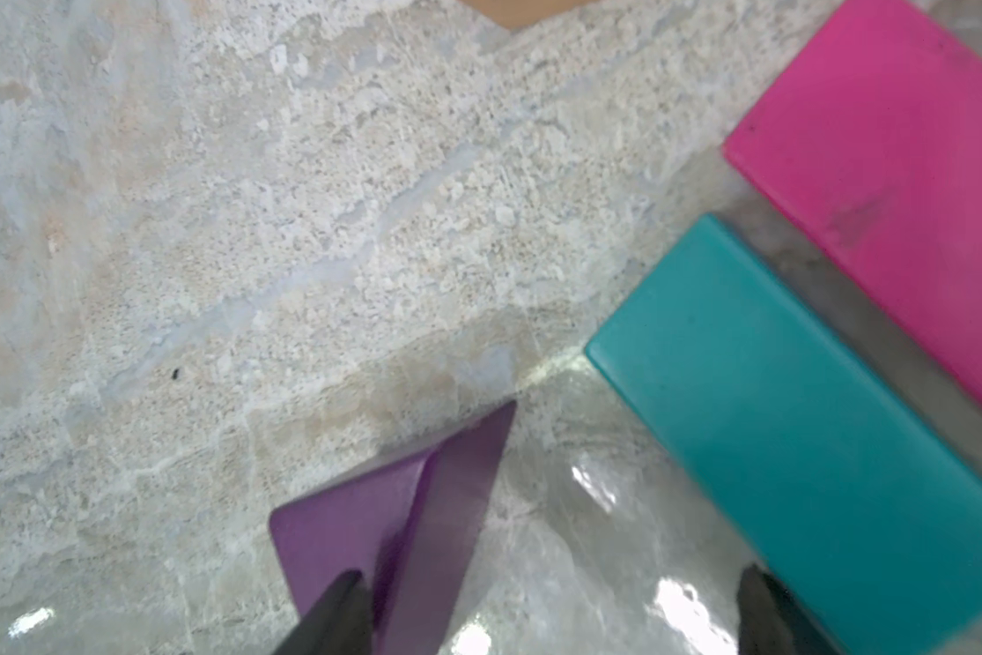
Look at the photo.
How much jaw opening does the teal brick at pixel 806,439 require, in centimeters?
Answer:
around 2.9 centimeters
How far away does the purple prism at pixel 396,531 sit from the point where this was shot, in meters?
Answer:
around 0.096 meters
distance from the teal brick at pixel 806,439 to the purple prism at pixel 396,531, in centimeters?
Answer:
around 6.5 centimeters
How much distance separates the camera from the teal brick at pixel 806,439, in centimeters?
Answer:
around 8.5 centimeters
